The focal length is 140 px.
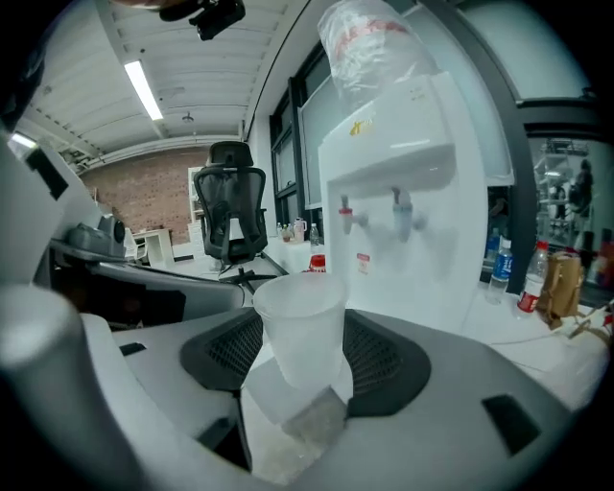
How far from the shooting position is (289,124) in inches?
61.38

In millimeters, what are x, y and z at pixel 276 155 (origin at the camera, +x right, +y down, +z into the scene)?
(-489, -1423, 2196)

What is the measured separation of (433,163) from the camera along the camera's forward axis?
0.399ft

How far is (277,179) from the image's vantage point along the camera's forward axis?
7.540 feet

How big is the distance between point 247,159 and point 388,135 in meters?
1.04

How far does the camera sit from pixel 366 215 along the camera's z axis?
0.26m

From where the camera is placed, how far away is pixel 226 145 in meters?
0.81

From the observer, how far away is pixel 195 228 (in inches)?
86.85

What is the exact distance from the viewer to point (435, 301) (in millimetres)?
156

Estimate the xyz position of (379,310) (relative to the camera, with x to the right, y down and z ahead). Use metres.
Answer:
(0.144, 0.136, 0.252)

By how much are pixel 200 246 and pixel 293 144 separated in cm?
226.5

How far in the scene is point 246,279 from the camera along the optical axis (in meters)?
1.26

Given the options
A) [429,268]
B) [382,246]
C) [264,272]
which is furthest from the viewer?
[264,272]

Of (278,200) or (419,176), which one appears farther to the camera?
(278,200)

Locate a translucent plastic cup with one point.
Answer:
[298, 325]

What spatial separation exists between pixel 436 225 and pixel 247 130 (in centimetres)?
359.9

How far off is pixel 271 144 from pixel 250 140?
687mm

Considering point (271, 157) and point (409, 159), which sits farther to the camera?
point (271, 157)
